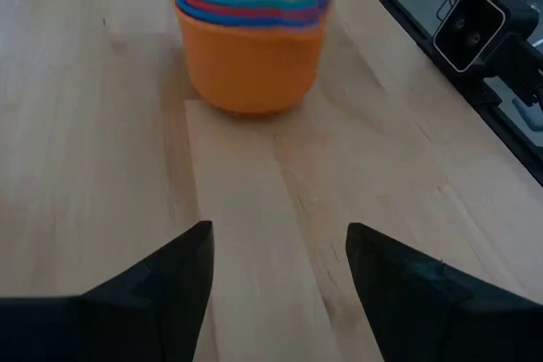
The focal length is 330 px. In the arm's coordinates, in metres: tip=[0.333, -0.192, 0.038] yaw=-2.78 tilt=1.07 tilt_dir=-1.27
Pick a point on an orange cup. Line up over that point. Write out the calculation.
Orange cup: at (251, 65)
Spot straight below the gripper: (273, 286)
Error right in the image ≈ -0.014 m
Error up in the image ≈ 0.089 m
Image right, in the arm's axes = (cos(yaw), sin(yaw)) = (cos(-2.78), sin(-2.78)) = (-0.935, -0.354)
Image up, in the arm's axes = (-sin(yaw), cos(yaw)) = (0.354, -0.935)
Move = error right × image right + error up × image up = -0.014 × (-0.935, -0.354) + 0.089 × (0.354, -0.935) = (0.045, -0.078) m
Goal = tip + move = (0.333, -0.192) + (0.045, -0.078) = (0.378, -0.270) m
Length of the move = √(0.045² + (-0.078)²) = 0.090 m
Lined up before the move (within 0.02 m)? 0.090 ≥ 0.02, so no
